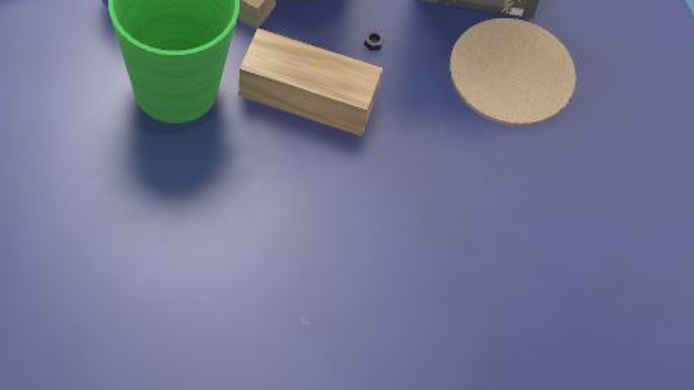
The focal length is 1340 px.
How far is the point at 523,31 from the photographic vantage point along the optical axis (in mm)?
997

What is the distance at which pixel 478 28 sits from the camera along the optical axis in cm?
99.4

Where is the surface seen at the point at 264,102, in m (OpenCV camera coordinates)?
(-0.058, -0.065, 0.946)

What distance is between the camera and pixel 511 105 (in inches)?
37.91

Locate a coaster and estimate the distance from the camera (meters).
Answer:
[511, 72], 0.977 meters

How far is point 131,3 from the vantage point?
0.893 meters

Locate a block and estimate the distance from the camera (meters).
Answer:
[308,81], 0.920 meters

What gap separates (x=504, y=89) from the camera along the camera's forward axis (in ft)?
3.180

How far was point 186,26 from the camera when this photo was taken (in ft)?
3.060

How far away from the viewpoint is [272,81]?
3.019ft

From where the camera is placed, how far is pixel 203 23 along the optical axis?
0.924 metres
